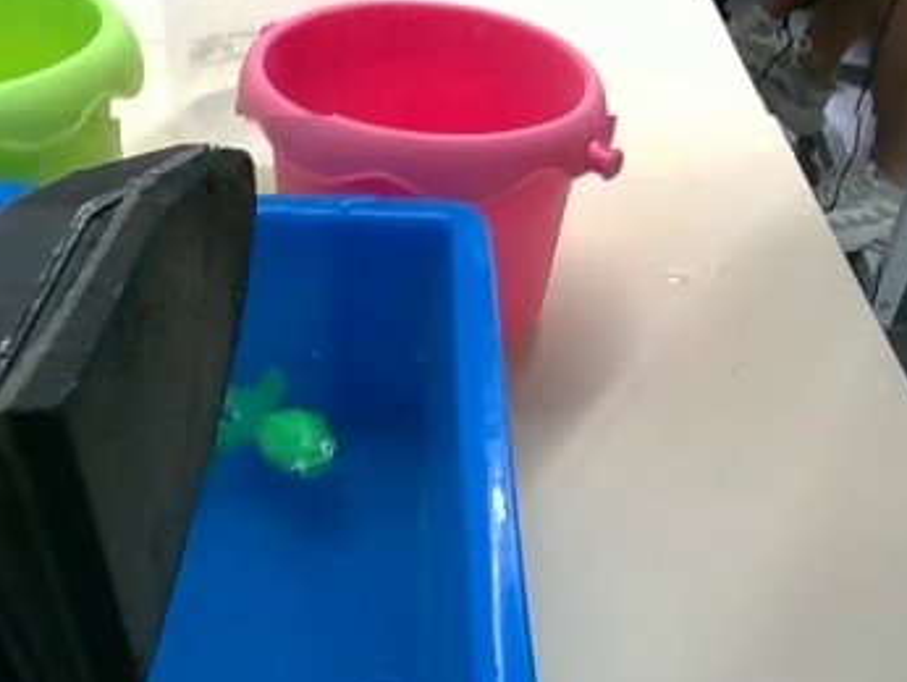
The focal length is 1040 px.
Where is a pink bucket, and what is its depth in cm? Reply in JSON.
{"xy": [381, 98], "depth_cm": 38.1}
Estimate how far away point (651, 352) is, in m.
0.37
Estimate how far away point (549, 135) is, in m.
0.31
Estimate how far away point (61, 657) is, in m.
0.07
